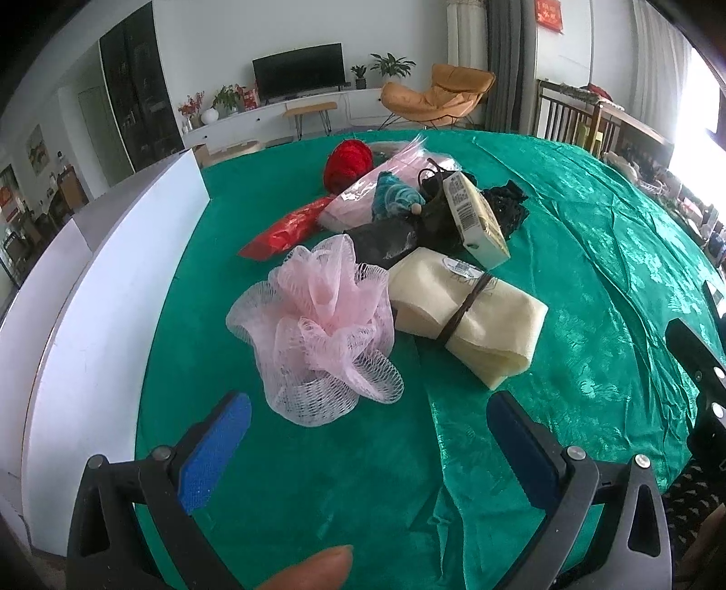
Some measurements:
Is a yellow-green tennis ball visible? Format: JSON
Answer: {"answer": false}
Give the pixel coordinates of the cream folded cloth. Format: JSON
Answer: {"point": [472, 322]}
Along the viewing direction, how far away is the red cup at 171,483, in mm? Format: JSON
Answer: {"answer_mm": null}
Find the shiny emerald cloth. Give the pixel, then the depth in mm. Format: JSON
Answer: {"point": [567, 254], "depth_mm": 236}
